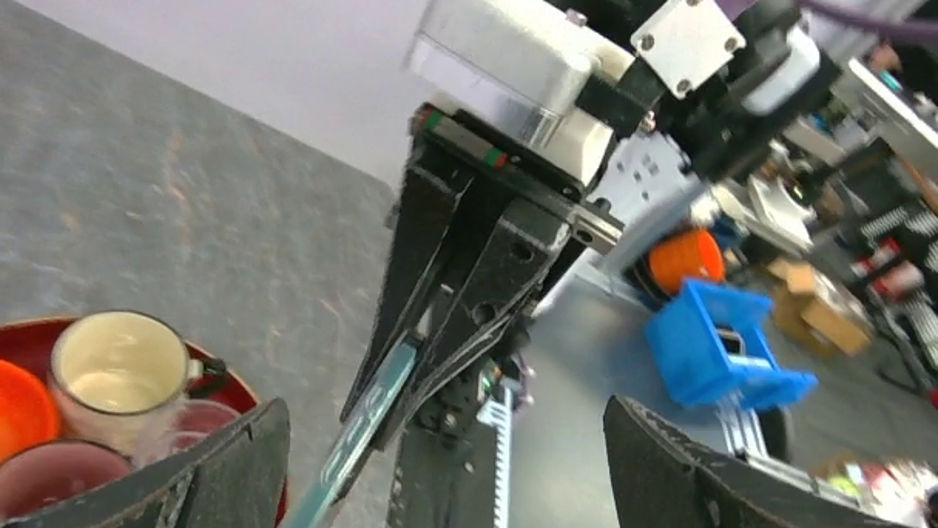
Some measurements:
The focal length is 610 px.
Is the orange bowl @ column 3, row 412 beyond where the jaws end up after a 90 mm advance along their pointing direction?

Yes

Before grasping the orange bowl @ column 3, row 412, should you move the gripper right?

No

